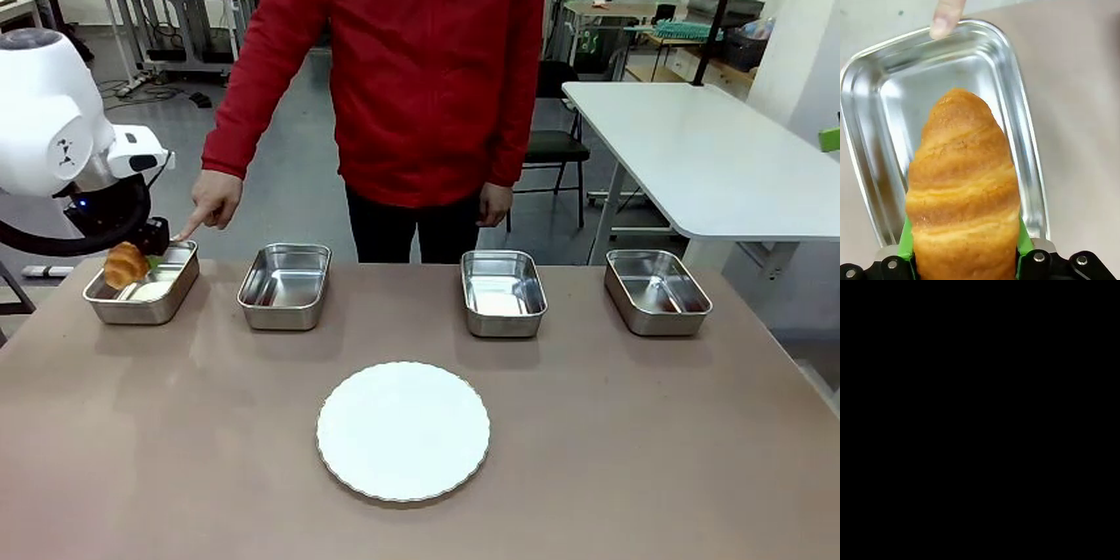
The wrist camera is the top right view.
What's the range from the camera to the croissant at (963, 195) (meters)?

0.106 meters

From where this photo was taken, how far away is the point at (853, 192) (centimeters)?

23.6 centimeters

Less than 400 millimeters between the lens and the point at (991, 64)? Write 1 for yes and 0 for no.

1

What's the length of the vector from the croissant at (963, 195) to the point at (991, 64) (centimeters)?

13.3 centimeters

